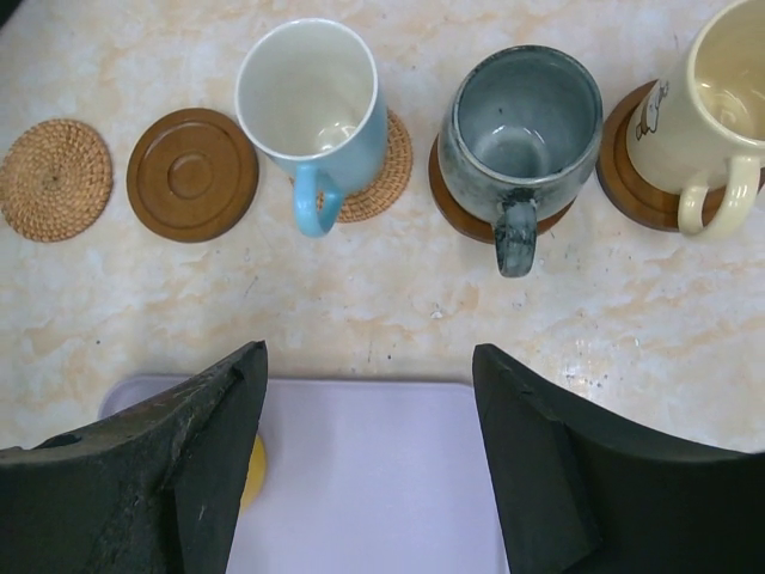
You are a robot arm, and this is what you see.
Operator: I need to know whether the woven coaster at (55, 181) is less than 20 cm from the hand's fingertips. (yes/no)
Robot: No.
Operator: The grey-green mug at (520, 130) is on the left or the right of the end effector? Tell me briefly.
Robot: From what I can see, right.
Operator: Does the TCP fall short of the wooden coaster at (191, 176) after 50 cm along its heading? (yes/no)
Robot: No.
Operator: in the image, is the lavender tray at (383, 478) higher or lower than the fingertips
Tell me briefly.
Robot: The lavender tray at (383, 478) is lower in the image.
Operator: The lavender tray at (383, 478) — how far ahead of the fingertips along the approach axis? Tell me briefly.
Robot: 3.2 cm forward.
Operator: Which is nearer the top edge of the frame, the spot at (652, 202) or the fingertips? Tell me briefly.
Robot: The spot at (652, 202) is closer to the top edge than the fingertips.
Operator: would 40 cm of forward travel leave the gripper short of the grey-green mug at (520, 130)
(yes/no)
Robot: No.
